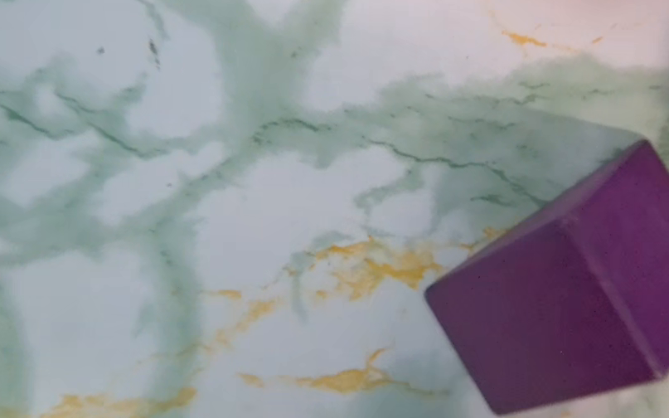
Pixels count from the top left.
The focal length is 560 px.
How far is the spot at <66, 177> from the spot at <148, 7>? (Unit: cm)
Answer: About 3.9 centimeters
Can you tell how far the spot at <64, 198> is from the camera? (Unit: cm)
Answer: About 13.4 centimeters
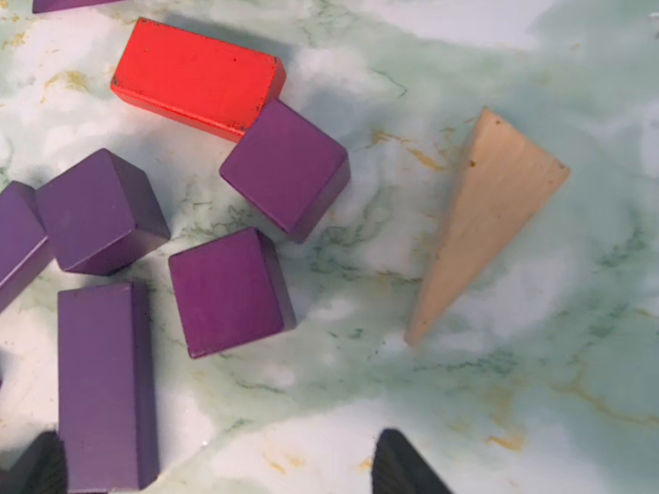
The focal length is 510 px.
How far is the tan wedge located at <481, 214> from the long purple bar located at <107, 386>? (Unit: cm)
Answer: About 12.2 centimeters
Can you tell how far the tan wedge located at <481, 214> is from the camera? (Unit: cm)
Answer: About 14.8 centimeters
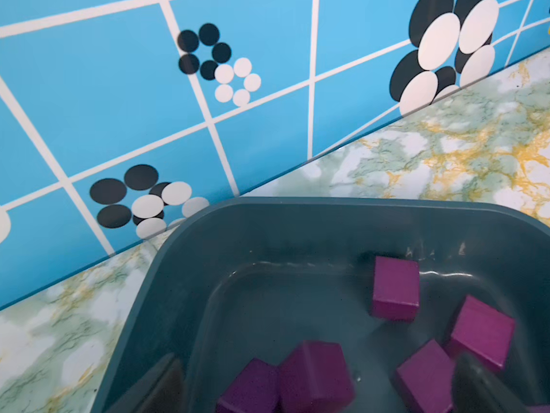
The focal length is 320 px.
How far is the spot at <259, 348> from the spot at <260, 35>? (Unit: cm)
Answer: About 20.8 centimeters
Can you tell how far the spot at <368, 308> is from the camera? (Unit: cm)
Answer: About 22.8 centimeters
